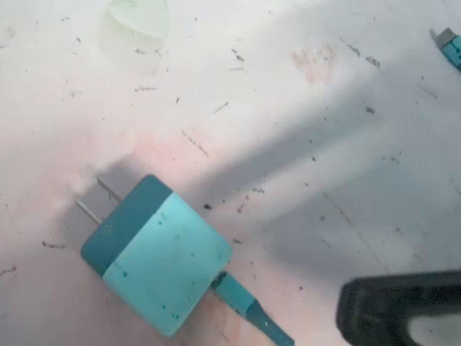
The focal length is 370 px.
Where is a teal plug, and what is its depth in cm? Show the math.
Position in the image: (155, 252)
Endpoints: (108, 285), (184, 201)
Size in the image = √((184 - 108)² + (285 - 201)²) = 113 px
Real size ≈ 4.0 cm
Distance = focal length × real size / size in the image = 370 × 4.0 / 113 = 13.1 cm
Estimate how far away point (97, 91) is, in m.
0.189
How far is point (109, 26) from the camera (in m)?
0.204
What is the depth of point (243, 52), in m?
0.209
